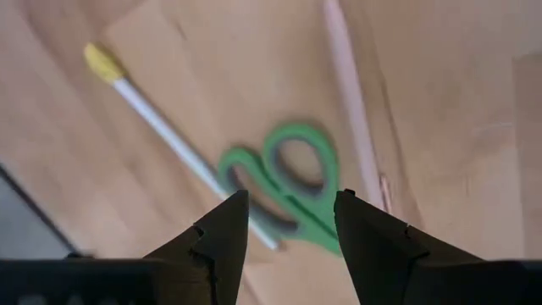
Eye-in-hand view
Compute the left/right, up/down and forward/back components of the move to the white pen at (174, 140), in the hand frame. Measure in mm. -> Left 70 mm, up 3 mm, forward 70 mm.
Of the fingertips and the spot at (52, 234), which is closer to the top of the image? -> The fingertips.
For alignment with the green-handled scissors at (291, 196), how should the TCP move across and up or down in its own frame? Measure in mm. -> Right 3 mm, down 26 mm.
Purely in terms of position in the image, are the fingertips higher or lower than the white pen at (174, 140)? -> Lower.
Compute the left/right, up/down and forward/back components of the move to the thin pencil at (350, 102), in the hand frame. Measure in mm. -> Right 29 mm, up 33 mm, forward 39 mm.
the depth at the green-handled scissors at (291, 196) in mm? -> 165 mm.
